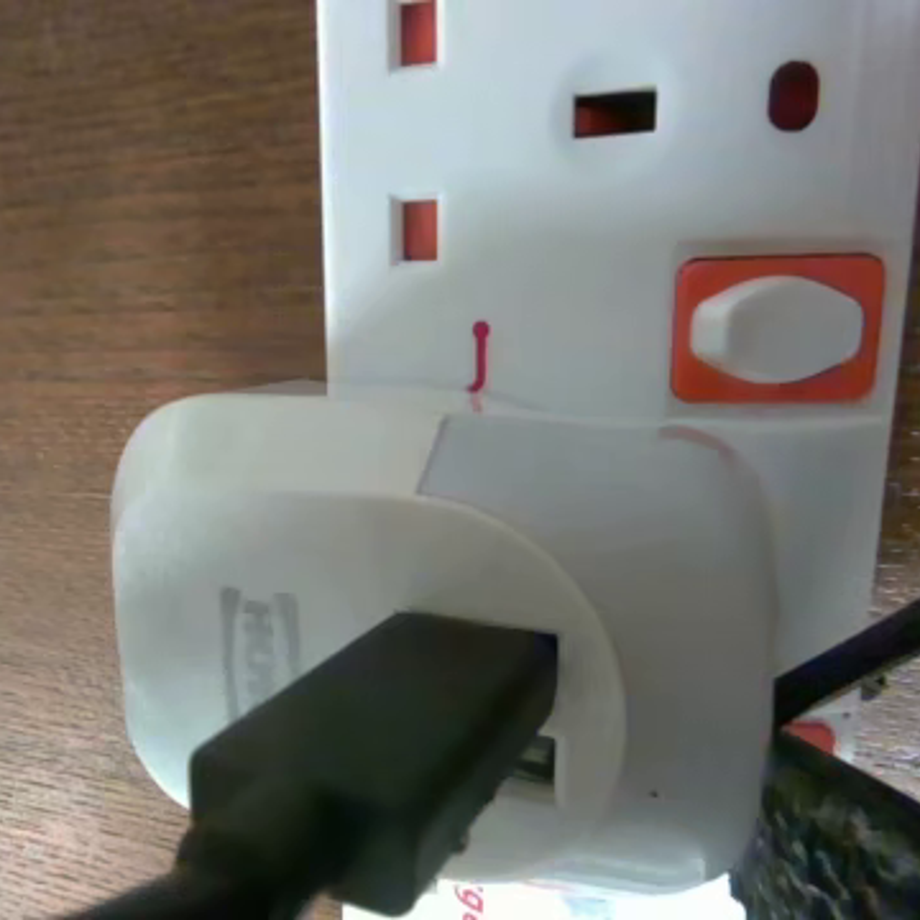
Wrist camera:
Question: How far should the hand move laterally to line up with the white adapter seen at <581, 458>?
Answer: Best guess: 21 millimeters right.

